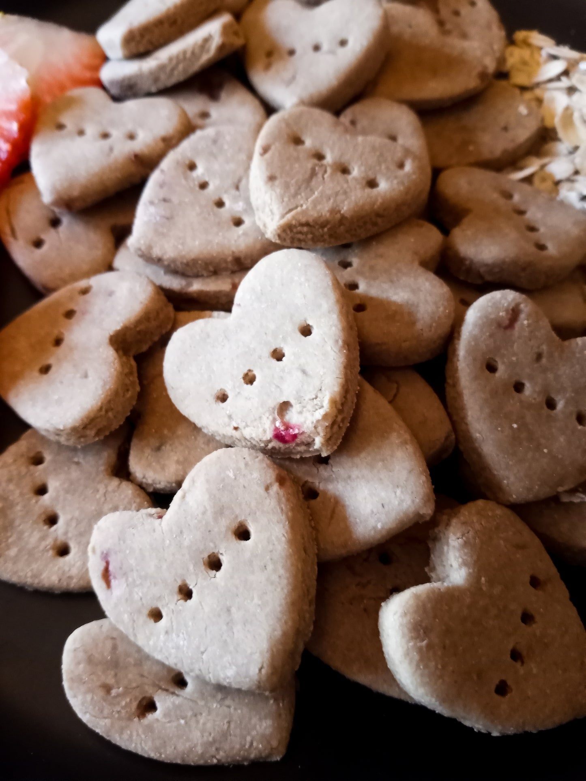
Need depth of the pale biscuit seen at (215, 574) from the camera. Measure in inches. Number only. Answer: 7.3
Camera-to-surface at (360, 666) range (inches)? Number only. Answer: 7.5
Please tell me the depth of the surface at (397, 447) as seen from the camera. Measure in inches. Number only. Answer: 7.6
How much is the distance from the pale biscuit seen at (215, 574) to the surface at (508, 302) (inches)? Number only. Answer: 3.7
